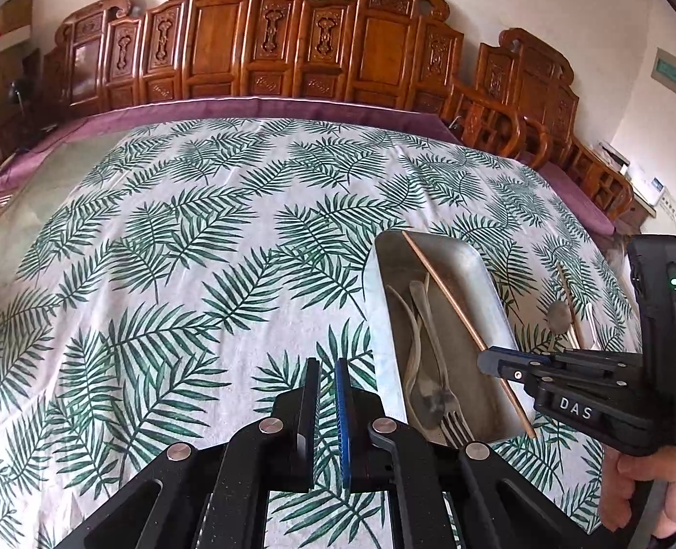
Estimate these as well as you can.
In this image, the depth of the leafy bench located at (160, 255) is roughly 29.8 centimeters.
Going straight from pixel (411, 465) to the leafy bench located at (160, 255) covers 33.1 centimeters.
In the real scene, pixel (95, 405) and pixel (340, 253) are separated by 30.1 centimeters, point to point.
The estimated distance from pixel (303, 507) to pixel (327, 350) is 13.6 centimeters.
The distance separating pixel (210, 169) and pixel (109, 439) is roughly 40.1 centimeters.
In this image, the depth of pixel (340, 253) is roughly 34.0 centimeters.
Checking pixel (411, 465) against pixel (327, 350), the one with less depth is pixel (411, 465).
